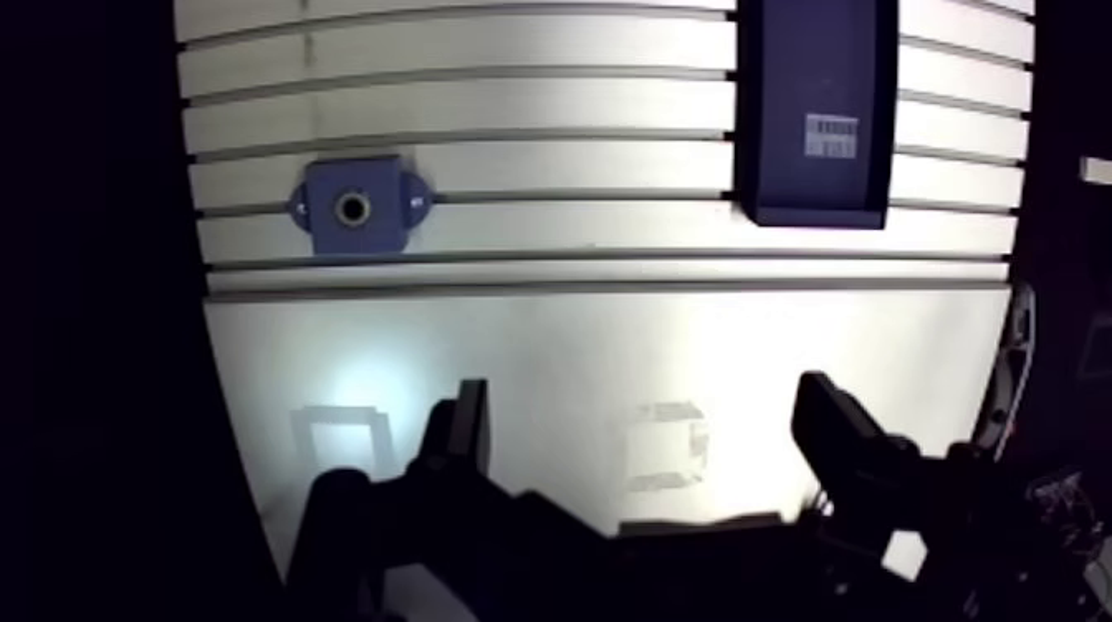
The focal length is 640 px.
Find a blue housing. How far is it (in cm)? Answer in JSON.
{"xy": [378, 212], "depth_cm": 48.2}
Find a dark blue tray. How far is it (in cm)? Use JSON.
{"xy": [816, 65], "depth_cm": 45.4}
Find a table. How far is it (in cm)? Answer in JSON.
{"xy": [578, 356], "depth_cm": 54.6}
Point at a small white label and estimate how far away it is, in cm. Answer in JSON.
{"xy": [831, 134], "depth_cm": 47.6}
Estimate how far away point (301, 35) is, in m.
0.449
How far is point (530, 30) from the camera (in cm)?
45.3
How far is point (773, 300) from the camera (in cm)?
52.7
